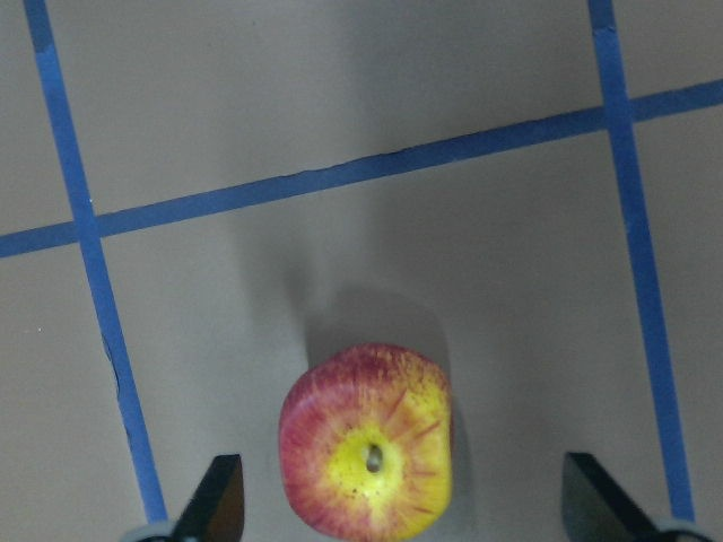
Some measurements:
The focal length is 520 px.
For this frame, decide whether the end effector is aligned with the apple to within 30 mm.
yes
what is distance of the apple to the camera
185 mm
